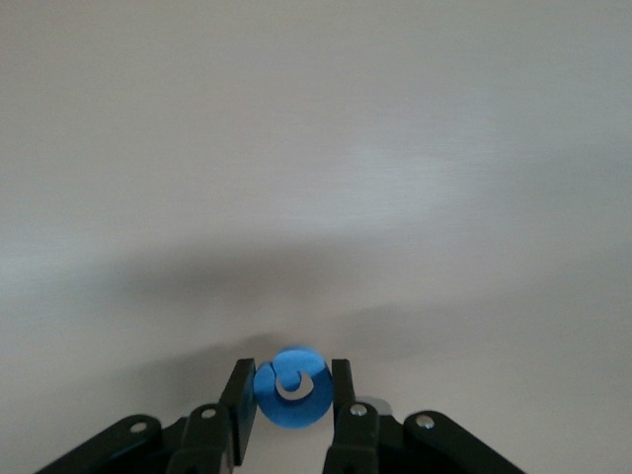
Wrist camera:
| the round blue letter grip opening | 31 mm |
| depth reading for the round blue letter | 147 mm |
